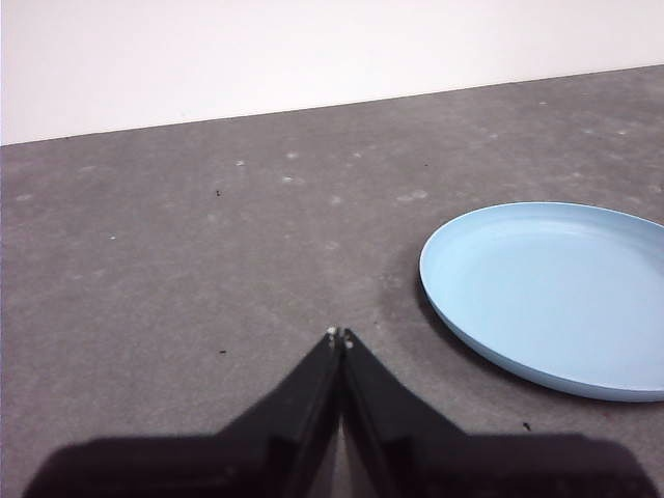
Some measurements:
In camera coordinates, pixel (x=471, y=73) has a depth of 79 cm.
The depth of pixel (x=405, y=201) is 47 cm.
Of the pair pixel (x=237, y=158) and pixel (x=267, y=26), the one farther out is pixel (x=267, y=26).
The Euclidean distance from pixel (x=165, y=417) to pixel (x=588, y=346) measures 25 cm.
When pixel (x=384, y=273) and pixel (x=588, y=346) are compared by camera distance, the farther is pixel (x=384, y=273).
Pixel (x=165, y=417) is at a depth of 26 cm.
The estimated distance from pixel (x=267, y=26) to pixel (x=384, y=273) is 49 cm.
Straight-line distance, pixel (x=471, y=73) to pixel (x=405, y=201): 43 cm.
